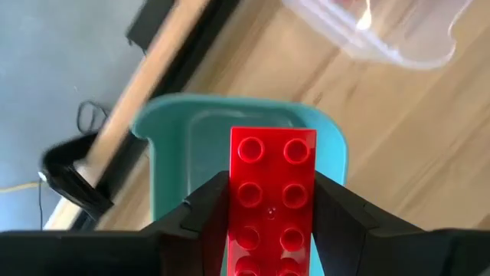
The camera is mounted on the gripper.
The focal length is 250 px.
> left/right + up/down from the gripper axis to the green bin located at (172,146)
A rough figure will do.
left: 8 centimeters, down: 3 centimeters
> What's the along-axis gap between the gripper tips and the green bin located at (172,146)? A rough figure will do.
12 centimeters
